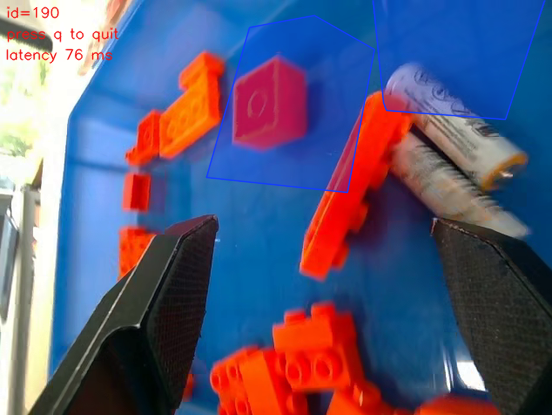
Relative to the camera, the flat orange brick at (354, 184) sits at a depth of 12 cm.
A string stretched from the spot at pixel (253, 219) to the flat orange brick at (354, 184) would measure 8 cm.
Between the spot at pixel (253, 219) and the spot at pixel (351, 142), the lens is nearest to the spot at pixel (351, 142).
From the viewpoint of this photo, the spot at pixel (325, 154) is 16 cm away.
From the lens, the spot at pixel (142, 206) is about 27 cm away.
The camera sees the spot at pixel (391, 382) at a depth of 12 cm.
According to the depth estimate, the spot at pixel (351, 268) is 14 cm from the camera.
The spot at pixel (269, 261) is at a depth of 17 cm.
